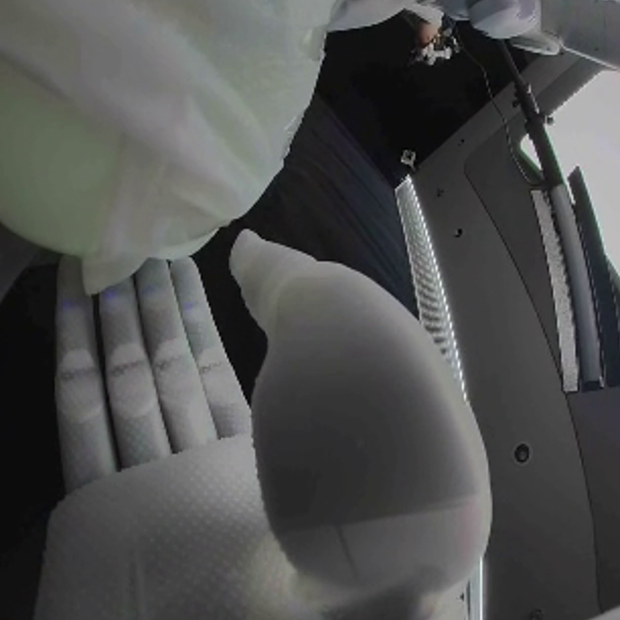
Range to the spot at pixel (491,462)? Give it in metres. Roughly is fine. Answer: Estimated at 1.15 metres.
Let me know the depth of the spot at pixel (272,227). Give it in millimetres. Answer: Its depth is about 953 millimetres.
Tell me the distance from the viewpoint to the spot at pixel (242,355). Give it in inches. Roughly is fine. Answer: The spot at pixel (242,355) sits about 28 inches away.
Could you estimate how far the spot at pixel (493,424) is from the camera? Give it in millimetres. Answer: Approximately 1225 millimetres.
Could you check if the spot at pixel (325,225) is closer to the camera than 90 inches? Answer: yes
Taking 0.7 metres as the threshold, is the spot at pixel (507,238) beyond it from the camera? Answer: yes
